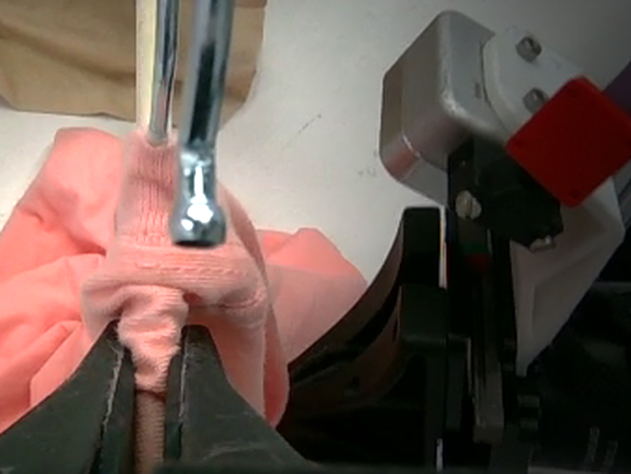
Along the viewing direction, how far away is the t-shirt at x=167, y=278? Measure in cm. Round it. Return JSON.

{"result_cm": 12}

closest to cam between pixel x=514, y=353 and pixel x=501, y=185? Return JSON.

{"result": "pixel x=501, y=185"}

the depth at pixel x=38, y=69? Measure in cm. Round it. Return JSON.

{"result_cm": 49}

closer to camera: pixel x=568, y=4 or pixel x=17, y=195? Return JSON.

{"result": "pixel x=17, y=195"}

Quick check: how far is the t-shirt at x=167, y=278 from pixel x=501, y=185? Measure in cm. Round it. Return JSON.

{"result_cm": 8}

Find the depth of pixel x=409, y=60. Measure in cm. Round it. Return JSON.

{"result_cm": 18}

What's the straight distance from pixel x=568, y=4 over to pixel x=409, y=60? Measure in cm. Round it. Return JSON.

{"result_cm": 51}

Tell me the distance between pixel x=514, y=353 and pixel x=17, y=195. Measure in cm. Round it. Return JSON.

{"result_cm": 36}

